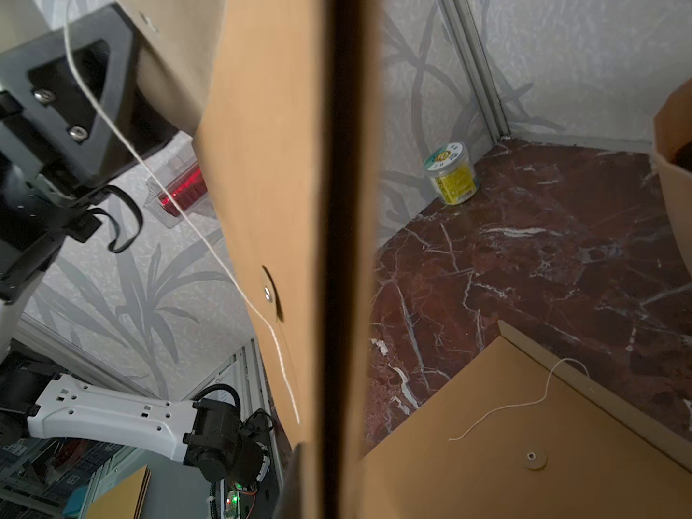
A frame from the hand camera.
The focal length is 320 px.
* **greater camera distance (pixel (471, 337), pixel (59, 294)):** pixel (59, 294)
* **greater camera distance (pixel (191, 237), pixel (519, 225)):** pixel (191, 237)
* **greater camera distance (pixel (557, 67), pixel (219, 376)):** pixel (219, 376)
